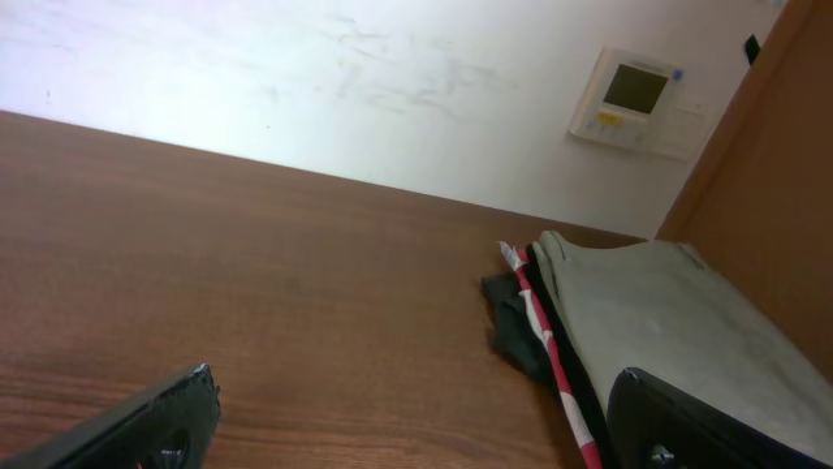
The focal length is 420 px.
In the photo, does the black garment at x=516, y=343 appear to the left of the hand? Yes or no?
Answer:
No
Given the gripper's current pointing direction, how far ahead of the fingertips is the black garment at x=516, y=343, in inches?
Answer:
9.1 inches forward.
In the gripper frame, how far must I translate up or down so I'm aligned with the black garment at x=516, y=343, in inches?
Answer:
6.9 inches down.
